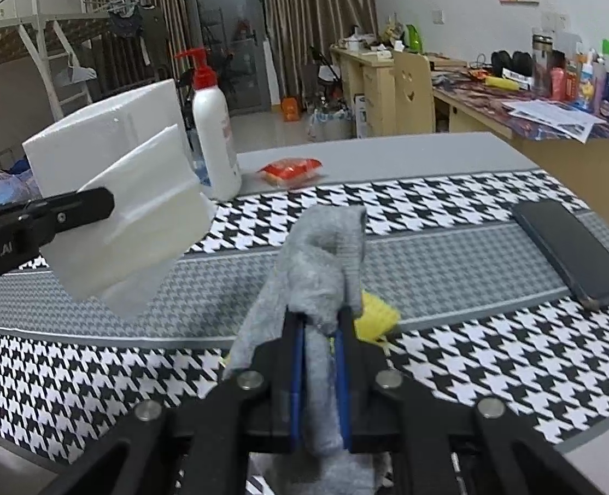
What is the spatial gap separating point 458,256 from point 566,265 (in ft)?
0.352

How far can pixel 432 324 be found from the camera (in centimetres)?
23.2

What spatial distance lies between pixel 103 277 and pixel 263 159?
1.246ft

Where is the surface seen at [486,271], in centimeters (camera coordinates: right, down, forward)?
(16.0, 2.3, 26.6)

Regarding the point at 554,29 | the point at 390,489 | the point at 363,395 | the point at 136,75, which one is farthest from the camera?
the point at 136,75

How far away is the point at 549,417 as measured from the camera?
0.150 m

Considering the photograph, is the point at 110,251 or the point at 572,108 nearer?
the point at 110,251

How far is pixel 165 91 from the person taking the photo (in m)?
0.394

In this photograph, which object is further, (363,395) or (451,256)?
(451,256)

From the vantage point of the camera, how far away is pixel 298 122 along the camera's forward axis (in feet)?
10.590

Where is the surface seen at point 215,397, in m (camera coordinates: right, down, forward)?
(-0.021, 0.035, 0.070)

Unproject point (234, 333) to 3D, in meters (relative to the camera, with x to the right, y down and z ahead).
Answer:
(-0.054, 0.067, 0.250)

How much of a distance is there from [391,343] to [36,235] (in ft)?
0.732

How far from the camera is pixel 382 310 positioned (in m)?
0.223

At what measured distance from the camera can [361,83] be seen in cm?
238.2

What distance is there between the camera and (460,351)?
0.208 meters

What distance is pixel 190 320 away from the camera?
26.5cm

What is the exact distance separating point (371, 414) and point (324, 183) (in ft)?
1.263

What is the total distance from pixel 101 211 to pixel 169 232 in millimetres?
55

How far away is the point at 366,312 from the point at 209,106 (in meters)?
0.290

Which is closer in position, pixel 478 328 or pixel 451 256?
pixel 478 328

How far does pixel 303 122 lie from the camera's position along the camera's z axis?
10.415 ft

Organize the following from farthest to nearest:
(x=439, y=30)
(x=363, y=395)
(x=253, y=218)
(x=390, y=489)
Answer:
(x=439, y=30) → (x=253, y=218) → (x=390, y=489) → (x=363, y=395)
